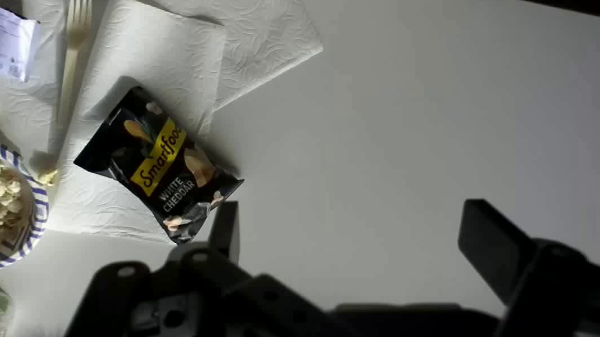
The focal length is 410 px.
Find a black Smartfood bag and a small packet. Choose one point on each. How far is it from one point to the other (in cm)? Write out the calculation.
Black Smartfood bag: pixel (163, 165), depth ≈ 47.3 cm
Small packet: pixel (4, 41), depth ≈ 44.5 cm
Offset in the image plane ≈ 21.1 cm
Depth offset = 47.3 - 44.5 = 2.8 cm
Distance = √(offset in the image plane² + depth offset²) = √(21.1² + 2.8²) = 21.3 cm
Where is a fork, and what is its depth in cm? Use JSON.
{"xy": [73, 41], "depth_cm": 46.9}
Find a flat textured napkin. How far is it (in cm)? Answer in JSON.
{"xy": [262, 15], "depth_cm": 51.6}
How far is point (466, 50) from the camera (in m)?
0.58
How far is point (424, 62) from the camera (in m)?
0.57
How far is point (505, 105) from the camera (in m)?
0.61
